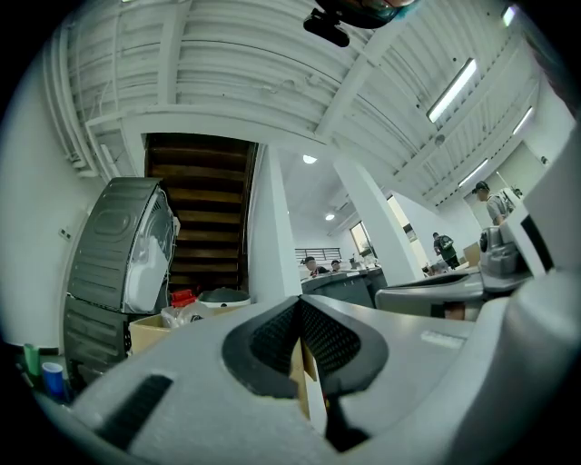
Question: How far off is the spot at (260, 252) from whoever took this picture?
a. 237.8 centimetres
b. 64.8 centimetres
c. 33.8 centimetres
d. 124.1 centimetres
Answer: d

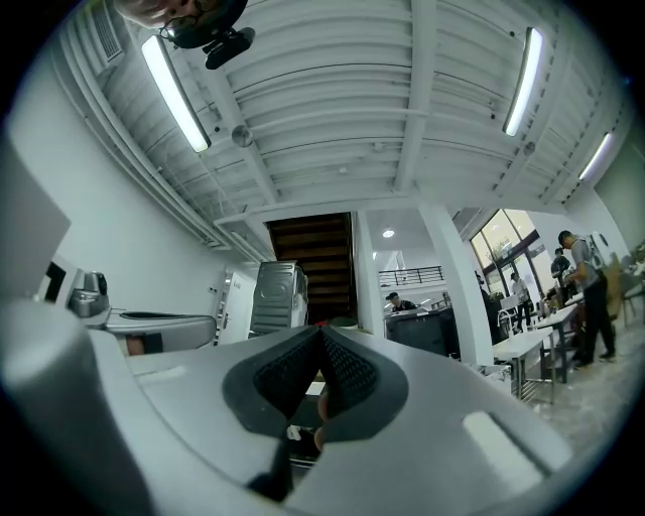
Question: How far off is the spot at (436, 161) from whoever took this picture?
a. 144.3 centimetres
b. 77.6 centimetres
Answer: a

